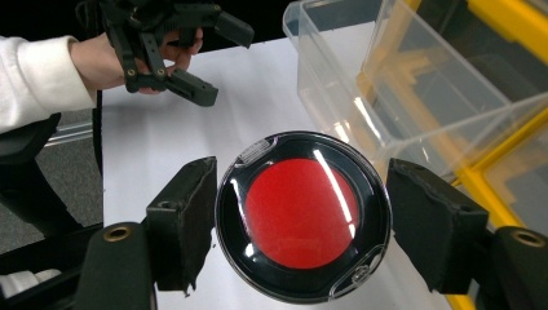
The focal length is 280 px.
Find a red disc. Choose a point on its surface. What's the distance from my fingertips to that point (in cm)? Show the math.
Where the fingertips would meet: pixel (295, 176), depth: about 11.2 cm
Red disc: pixel (301, 206), depth: about 8.3 cm
Forward = object depth - fingertip depth = 8.3 - 11.2 = -2.9 cm
Right of the fingertips: about -0.1 cm
Down from the fingertips: about 0.7 cm
Distance = sqrt(forward^2 + right^2 + down^2) = sqrt((-2.9)^2 + (-0.1)^2 + 0.7^2) = 3.0 cm
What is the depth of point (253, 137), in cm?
36.1
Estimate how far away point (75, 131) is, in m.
1.131
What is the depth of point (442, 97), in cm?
17.9
